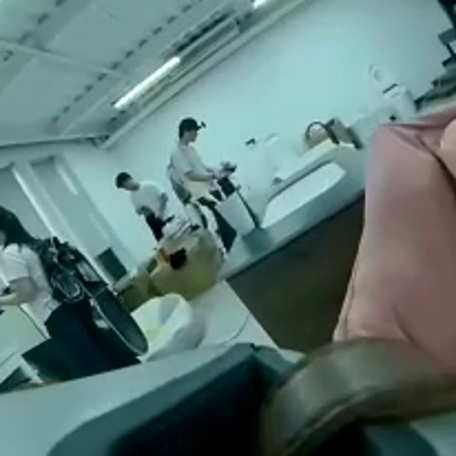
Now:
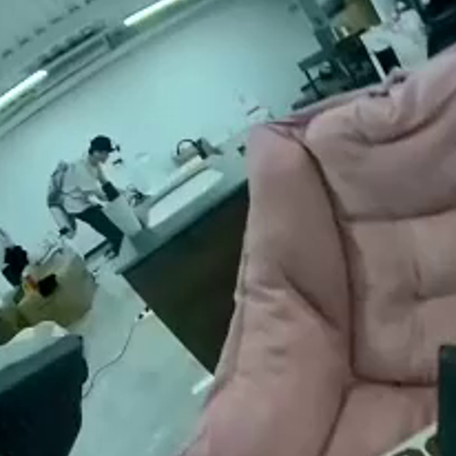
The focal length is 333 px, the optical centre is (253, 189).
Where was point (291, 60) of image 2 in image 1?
[430, 32]
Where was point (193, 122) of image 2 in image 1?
[327, 101]
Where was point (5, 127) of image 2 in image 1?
[146, 110]
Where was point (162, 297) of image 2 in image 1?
[266, 307]
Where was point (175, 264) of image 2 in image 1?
[283, 274]
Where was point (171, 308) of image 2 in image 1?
[275, 319]
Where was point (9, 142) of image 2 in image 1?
[152, 123]
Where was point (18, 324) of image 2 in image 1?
[149, 292]
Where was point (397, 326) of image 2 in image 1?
out of view
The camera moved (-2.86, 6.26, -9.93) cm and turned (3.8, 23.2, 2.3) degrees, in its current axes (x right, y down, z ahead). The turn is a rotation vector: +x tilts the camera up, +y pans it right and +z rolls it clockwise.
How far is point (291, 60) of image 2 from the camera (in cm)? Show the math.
In image 1: (430, 32)
Lens distortion: too large to triangulate
Estimated depth ≈ 479.8 cm
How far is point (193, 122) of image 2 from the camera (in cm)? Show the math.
In image 1: (327, 101)
Lens distortion: small
Without the rotation = (327, 101) rotated by (-3.8, -23.2, -2.3) degrees = (187, 125)
Parallax in x = 187 - 193 = -6 px, too small to triangulate
Estimated depth ≈ 451.2 cm
